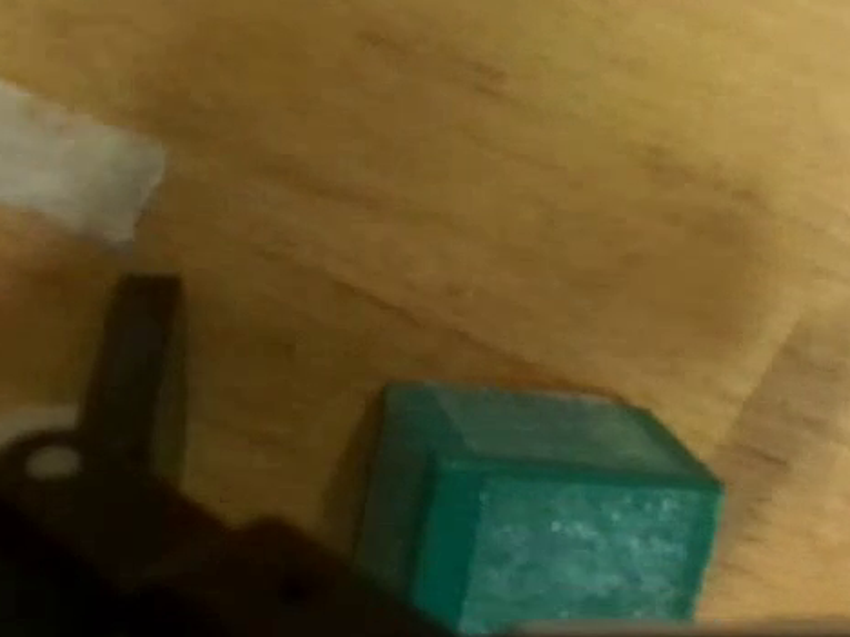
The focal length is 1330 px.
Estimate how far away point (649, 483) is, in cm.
15.0
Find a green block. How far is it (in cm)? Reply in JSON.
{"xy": [562, 507], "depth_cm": 14.8}
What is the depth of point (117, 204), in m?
0.157
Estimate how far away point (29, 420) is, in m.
0.157
